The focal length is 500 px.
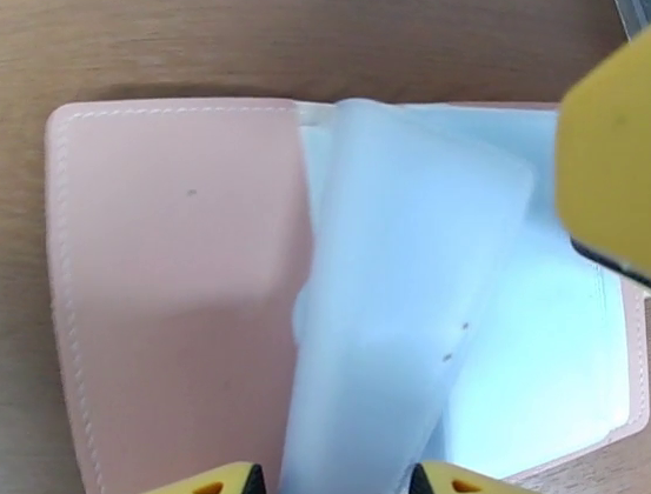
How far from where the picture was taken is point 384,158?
115 millimetres

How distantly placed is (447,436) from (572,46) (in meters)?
0.128

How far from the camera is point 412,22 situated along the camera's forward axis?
132 millimetres

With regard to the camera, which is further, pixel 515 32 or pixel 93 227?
pixel 515 32

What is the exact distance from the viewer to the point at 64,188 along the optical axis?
0.376 ft

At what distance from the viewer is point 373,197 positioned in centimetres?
11.3

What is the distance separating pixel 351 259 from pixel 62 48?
3.98 inches

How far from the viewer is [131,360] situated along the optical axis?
11.2 centimetres

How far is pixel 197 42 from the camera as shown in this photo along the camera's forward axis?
0.405ft

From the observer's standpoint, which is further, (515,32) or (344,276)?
(515,32)

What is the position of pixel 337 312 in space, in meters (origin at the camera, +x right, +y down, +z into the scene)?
(0.002, 0.014, 0.109)

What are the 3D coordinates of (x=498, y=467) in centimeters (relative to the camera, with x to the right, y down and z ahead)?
(4.5, 5.9, 11.6)

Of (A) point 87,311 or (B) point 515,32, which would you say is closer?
(A) point 87,311

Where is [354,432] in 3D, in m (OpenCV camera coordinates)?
(0.006, 0.042, 0.106)

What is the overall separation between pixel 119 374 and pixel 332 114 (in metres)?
0.085

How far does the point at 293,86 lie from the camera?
0.125 meters

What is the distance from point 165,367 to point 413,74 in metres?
0.101

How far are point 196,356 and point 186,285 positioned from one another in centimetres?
1.7

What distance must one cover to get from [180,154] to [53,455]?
8.7 cm

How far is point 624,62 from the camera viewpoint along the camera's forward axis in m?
0.041

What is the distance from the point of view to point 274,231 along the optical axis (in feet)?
0.394
